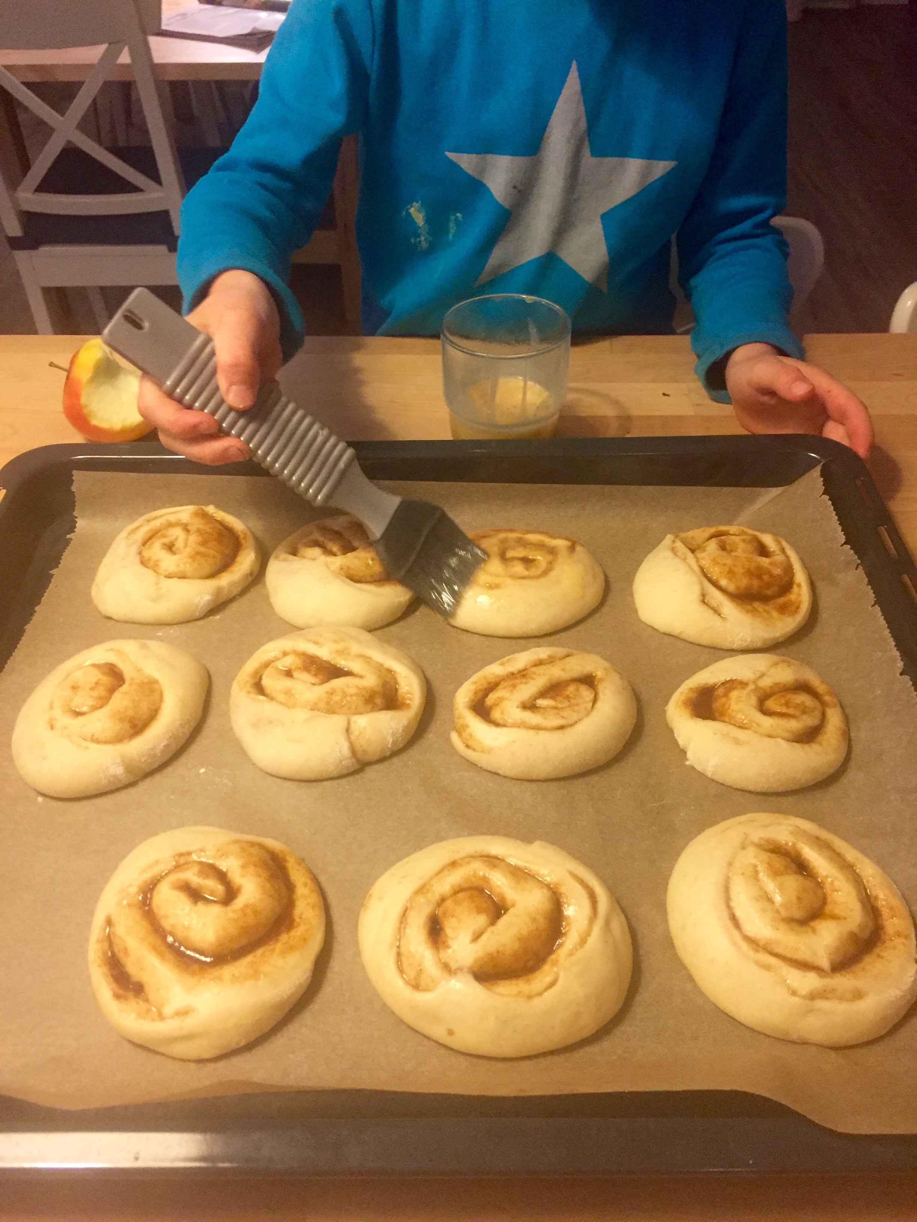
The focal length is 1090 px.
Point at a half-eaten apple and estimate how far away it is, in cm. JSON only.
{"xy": [103, 395], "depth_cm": 59.2}
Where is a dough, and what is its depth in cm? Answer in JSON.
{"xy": [496, 946], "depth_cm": 42.5}
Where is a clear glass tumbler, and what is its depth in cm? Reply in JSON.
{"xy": [505, 365], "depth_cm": 56.5}
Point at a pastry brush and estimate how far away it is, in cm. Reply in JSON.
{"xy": [300, 453], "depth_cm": 49.3}
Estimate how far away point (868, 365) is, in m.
0.653
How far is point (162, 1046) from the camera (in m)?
0.413
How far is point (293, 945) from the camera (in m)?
0.435
